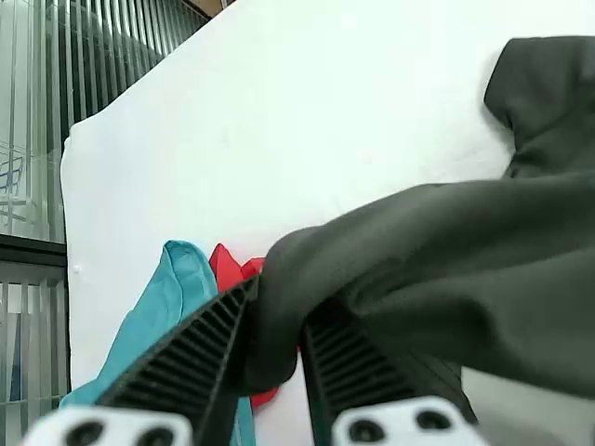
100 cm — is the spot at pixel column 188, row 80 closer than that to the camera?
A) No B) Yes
B
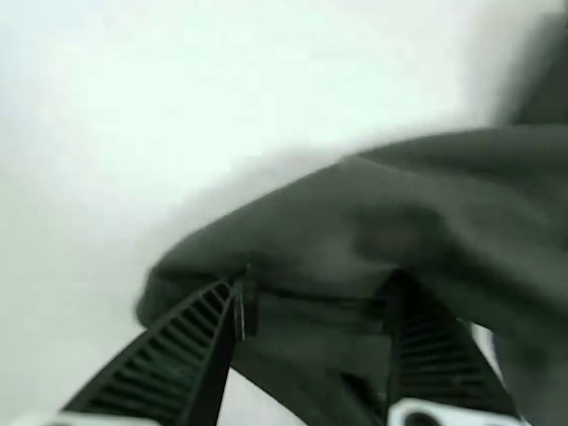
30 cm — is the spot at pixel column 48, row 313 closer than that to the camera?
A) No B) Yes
B
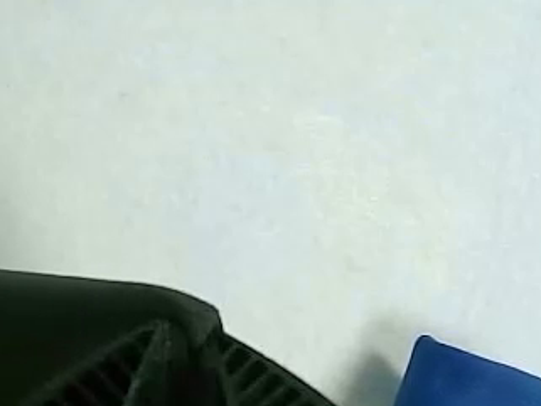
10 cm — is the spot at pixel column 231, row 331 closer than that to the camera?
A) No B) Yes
A
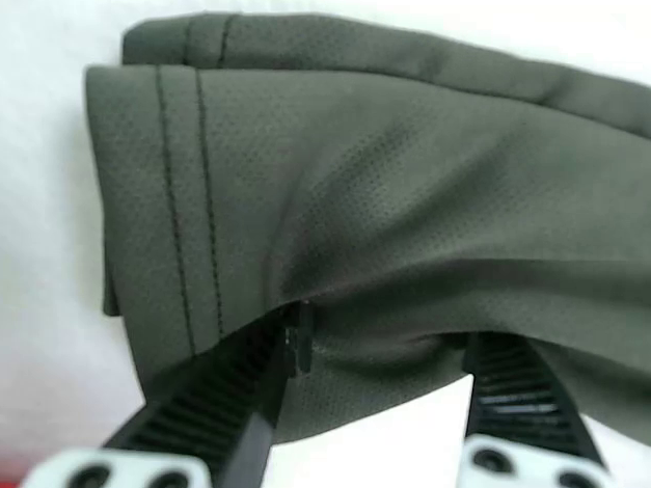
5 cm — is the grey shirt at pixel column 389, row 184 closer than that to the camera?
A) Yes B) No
B
